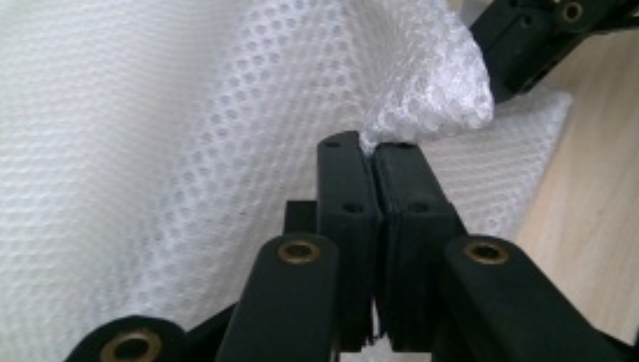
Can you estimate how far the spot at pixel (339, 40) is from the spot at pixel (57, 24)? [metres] Approximately 0.11 m.
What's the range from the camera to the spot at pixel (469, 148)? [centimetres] Somewhere near 16 cm.
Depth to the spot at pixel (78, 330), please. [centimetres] It's 13 cm away.
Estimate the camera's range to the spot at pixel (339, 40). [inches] Close to 5 in.
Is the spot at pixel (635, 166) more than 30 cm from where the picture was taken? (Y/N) N
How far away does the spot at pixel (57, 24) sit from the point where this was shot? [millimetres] Depth: 181 mm.
